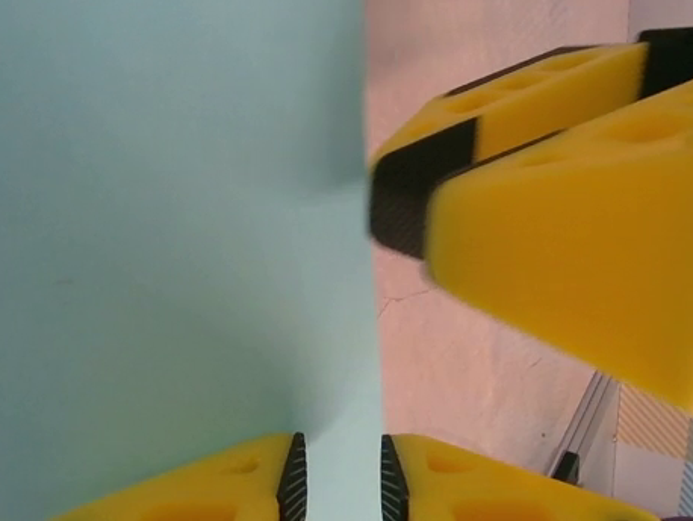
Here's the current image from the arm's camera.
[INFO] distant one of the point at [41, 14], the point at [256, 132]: point at [256, 132]
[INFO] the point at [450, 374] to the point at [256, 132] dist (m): 0.172
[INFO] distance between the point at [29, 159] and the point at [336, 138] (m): 0.096
